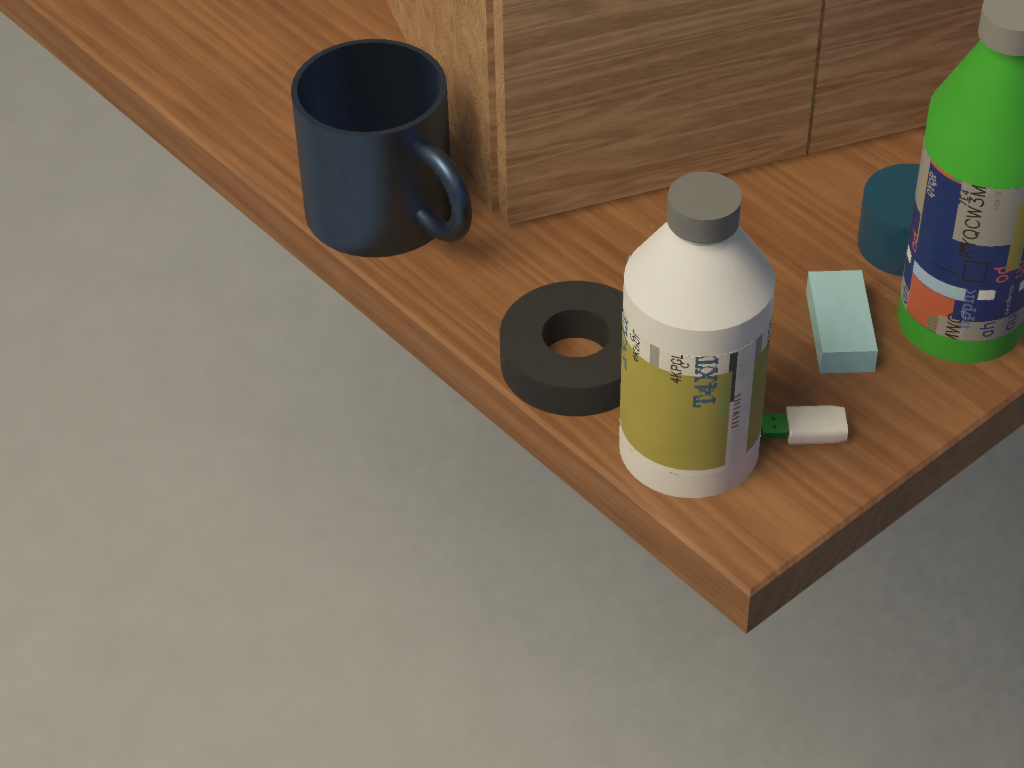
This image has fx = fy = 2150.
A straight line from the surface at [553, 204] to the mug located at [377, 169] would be 10.1 cm long.
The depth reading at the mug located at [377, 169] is 103.4 cm.
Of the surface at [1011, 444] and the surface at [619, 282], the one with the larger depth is the surface at [1011, 444].
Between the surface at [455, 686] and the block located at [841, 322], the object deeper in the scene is the surface at [455, 686].
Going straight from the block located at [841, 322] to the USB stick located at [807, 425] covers 6.7 cm.
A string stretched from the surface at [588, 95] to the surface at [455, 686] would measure 99.6 cm.
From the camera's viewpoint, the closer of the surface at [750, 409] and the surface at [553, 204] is the surface at [750, 409].
